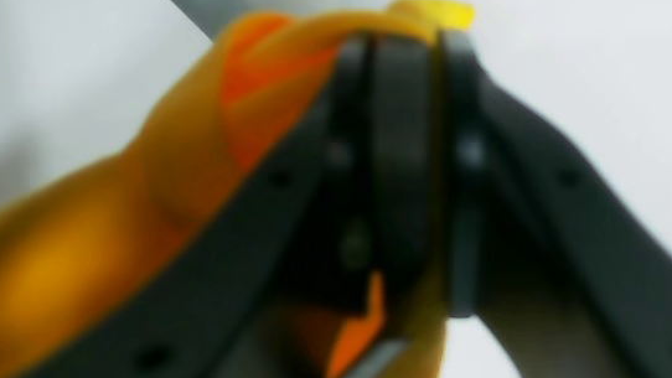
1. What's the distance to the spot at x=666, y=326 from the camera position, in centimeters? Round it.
It's 6 cm away.
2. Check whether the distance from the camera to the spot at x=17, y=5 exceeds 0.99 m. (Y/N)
N
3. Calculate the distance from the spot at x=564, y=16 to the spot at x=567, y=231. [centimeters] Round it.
Roughly 47 cm in a straight line.
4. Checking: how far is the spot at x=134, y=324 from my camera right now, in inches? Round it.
Around 3 in.
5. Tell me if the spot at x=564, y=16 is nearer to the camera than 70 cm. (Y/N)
Y
